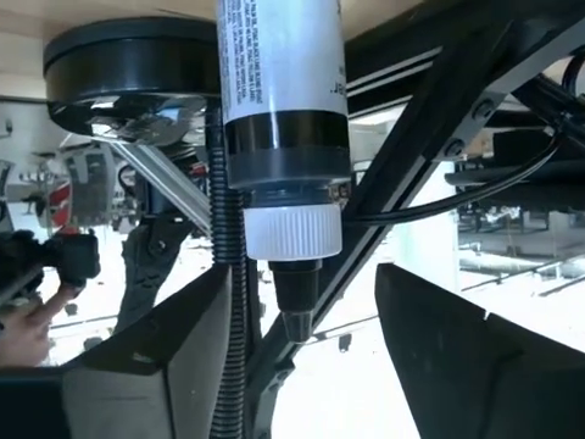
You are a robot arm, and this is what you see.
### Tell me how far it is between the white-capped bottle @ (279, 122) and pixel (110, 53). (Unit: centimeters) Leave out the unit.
10.6

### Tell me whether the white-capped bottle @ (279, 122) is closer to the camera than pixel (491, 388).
no

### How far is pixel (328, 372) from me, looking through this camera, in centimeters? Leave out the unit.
299.3

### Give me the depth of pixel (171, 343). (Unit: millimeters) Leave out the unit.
64

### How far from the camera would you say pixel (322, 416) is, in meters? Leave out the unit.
2.896

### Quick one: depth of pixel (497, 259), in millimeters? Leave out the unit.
3590

